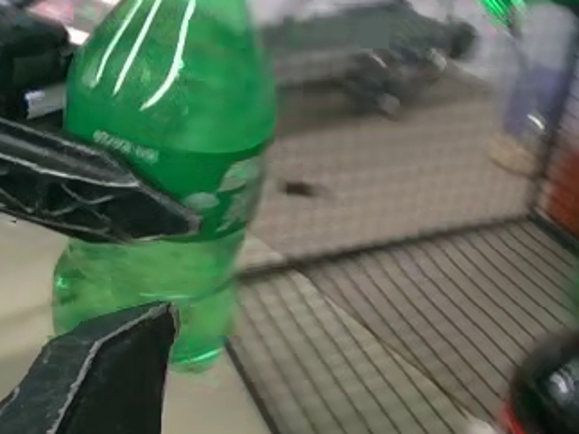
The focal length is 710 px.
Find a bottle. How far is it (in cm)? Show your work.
Location: (171, 79)
Edge pixels: (66, 98), (270, 140)
Apparent size = √((270 - 66)² + (140 - 98)²) = 208 px
True size ≈ 6.0 cm
Depth = focal length · true size / apparent size = 710 · 6.0 / 208 = 20.5 cm
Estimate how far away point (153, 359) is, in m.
0.091
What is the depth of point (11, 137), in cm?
19.5
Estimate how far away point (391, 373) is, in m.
0.381
